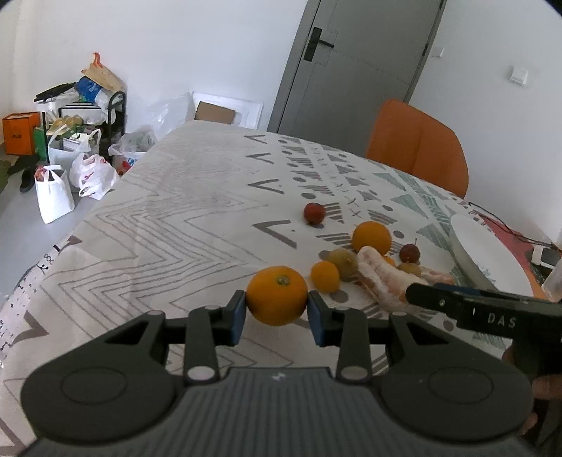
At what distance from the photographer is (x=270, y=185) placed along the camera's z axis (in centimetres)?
31.5

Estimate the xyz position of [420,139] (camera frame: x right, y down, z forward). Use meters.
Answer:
(0.492, -0.330, 0.767)

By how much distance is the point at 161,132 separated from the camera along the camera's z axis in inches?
52.23

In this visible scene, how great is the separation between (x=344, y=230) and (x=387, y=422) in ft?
0.850

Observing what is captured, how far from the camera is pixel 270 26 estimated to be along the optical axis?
1162 mm

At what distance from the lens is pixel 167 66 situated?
1.248 m

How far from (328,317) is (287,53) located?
63.95 inches

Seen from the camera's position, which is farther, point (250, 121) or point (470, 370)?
point (250, 121)

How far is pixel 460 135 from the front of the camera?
1.056 metres

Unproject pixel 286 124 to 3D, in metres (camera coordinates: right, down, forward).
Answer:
(0.049, -0.711, 1.577)

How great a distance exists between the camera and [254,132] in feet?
1.505

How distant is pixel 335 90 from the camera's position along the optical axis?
1446mm

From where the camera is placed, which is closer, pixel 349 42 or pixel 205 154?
pixel 205 154

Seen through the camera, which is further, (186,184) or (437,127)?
(437,127)

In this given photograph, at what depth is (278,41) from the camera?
1.230m

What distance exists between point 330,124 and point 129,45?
1435mm

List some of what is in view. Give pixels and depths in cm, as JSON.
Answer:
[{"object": "orange chair", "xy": [418, 147], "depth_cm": 77.7}, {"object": "grey door", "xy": [352, 63], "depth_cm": 132.8}, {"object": "patterned tablecloth", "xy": [176, 228], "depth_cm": 21.6}, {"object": "cluttered rack", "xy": [123, 108], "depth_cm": 133.2}]

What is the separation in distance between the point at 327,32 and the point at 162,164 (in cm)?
150.2
